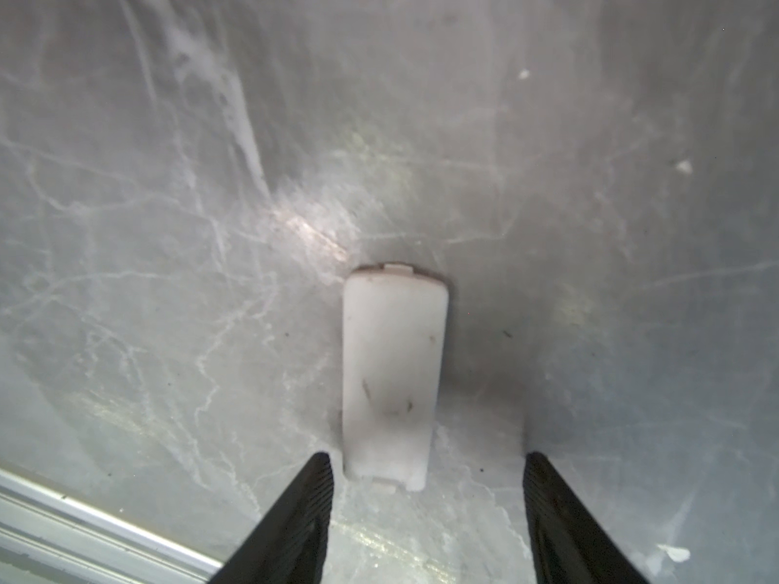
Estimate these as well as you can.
width of the white cover at column 395, row 374? Answer in a sentence. -> In reality, the white cover at column 395, row 374 is 2.5 cm wide.
Work out how far the table at column 635, row 253 is from the camera's viewpoint. Answer in a sentence. -> The table at column 635, row 253 is at a depth of 7.2 cm.
Along whichever side is longest, how long is the white cover at column 395, row 374? Answer in a sentence. -> At its longest, the white cover at column 395, row 374 measures roughly 6.0 cm.
What's the length of the vector from the table at column 635, row 253 to the white cover at column 395, row 374? Answer in a sentence. -> The estimated distance from the white cover at column 395, row 374 to the table at column 635, row 253 is 6.2 cm.
